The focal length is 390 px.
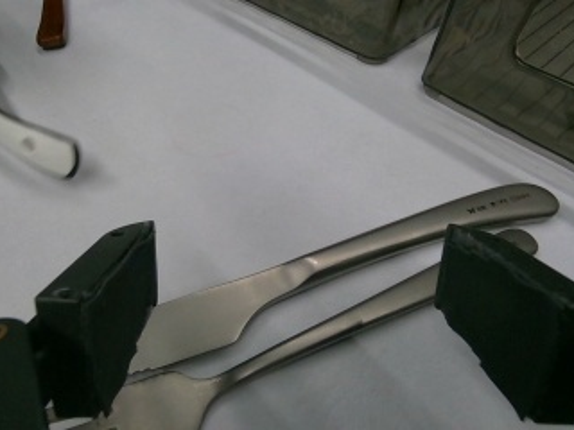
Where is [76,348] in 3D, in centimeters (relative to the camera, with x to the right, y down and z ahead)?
(-3.3, 2.1, 5.9)

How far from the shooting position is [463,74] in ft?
0.618

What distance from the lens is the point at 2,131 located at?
0.554 ft

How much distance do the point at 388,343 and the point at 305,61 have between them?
16.3cm

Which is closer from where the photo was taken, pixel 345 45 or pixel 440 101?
pixel 440 101

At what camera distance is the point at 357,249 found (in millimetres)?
144

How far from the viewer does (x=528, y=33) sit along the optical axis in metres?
0.165

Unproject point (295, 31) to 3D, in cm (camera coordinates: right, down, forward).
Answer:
(0.5, -11.5, 24.4)

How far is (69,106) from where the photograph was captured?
193 millimetres

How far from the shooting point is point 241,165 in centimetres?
17.2

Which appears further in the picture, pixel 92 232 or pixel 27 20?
pixel 27 20

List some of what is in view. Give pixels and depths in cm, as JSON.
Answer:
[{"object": "knife", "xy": [345, 260], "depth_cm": 14.2}]

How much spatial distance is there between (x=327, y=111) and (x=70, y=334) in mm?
165

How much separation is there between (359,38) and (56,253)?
7.35 inches

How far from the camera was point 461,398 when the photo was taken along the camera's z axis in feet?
0.386

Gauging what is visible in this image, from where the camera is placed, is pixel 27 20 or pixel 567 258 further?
pixel 27 20

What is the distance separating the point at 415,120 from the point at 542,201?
0.216ft

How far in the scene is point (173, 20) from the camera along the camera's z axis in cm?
25.0
